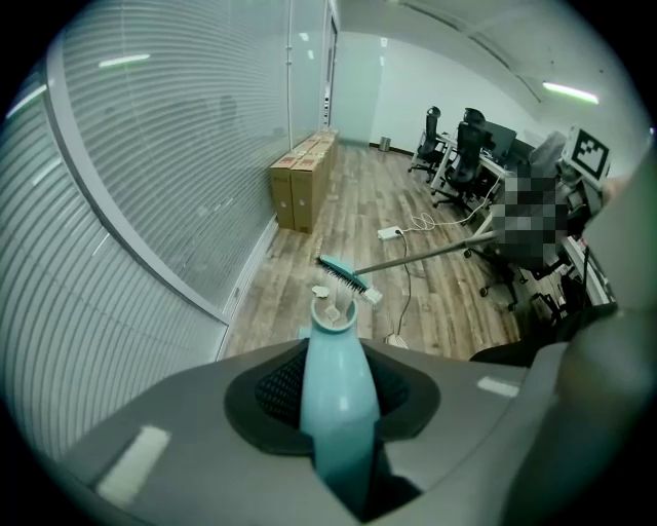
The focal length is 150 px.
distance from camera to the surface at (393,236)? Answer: roughly 114.4 cm
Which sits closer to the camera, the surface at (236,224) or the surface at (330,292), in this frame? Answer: the surface at (236,224)
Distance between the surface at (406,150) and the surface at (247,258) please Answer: roughly 403.6 cm
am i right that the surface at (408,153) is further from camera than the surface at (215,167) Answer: yes
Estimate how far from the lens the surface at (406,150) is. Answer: roughly 293.3 cm
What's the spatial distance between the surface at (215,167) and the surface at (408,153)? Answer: roughly 408.7 cm
